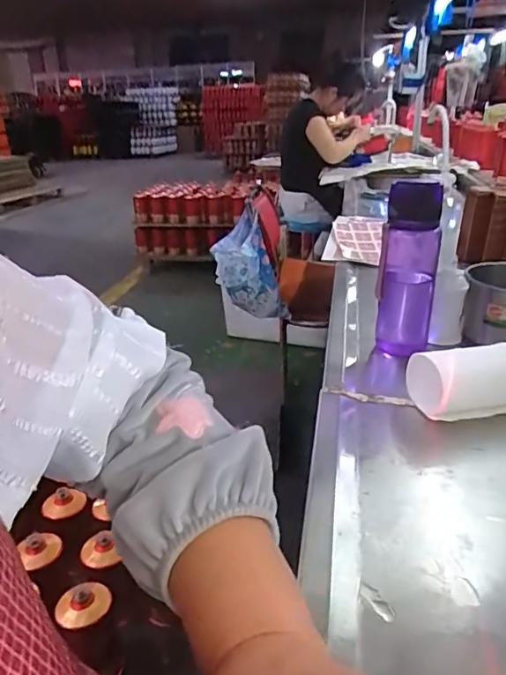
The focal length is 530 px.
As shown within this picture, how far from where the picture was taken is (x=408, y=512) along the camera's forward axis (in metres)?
0.444

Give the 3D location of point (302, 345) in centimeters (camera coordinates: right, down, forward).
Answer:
(21.9, 3.7, 231.2)

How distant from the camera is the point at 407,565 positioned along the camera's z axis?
39.6cm

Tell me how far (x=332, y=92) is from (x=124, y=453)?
242.3 cm

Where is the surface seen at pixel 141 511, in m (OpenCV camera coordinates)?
(-0.058, 0.090, 0.271)

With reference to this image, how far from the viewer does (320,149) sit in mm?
2508

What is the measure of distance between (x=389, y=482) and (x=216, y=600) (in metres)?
0.281

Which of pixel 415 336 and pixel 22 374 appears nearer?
pixel 22 374

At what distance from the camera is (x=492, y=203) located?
1039 mm

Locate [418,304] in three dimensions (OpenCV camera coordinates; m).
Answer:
(0.219, -0.044, 0.696)

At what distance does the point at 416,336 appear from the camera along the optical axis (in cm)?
72.6

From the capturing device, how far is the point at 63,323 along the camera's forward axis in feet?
0.928

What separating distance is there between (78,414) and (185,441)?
0.198 feet

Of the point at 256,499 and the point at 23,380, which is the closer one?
the point at 23,380

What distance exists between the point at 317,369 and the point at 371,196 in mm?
700

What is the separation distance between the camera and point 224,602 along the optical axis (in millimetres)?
237

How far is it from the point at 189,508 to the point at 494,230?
3.306ft

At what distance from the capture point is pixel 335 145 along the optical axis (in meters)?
2.509

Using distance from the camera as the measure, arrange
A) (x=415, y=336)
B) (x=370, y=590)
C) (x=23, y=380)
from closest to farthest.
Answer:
1. (x=23, y=380)
2. (x=370, y=590)
3. (x=415, y=336)

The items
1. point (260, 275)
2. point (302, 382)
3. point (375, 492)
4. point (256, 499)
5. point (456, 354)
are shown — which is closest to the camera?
point (256, 499)

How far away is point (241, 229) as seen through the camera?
1440 mm

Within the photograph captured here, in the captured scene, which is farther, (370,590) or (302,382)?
(302,382)

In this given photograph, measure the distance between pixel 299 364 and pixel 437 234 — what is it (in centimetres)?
153.7
